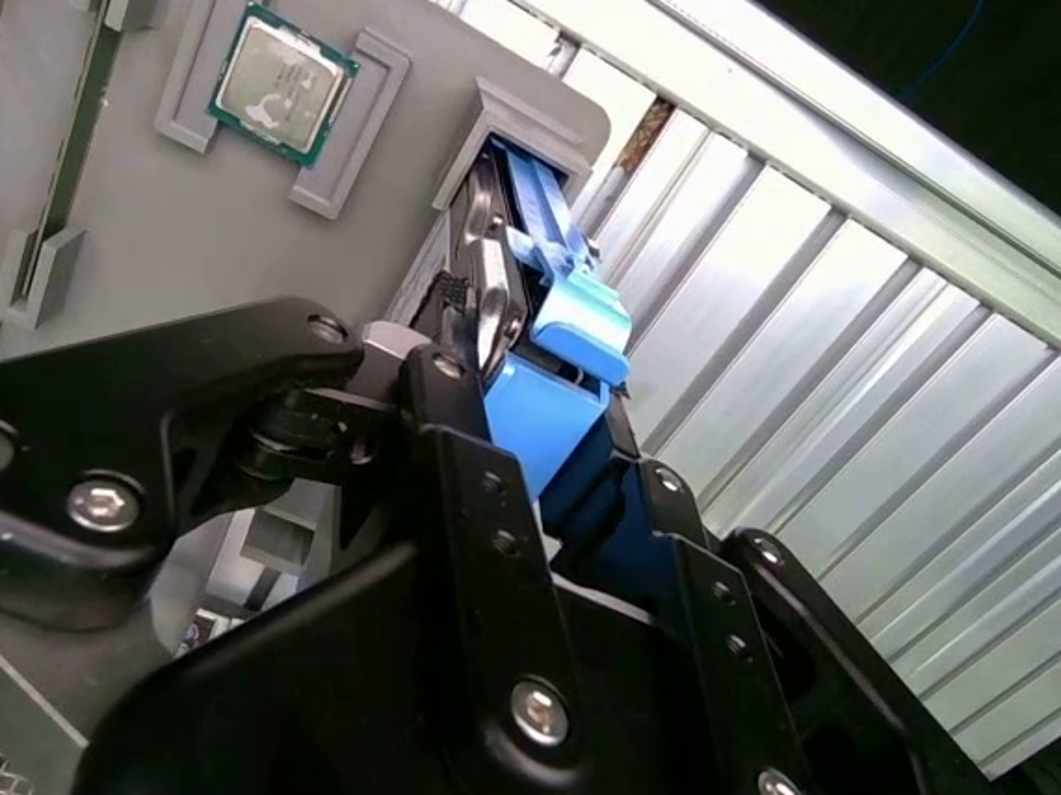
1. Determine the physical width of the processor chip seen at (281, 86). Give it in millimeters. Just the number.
36
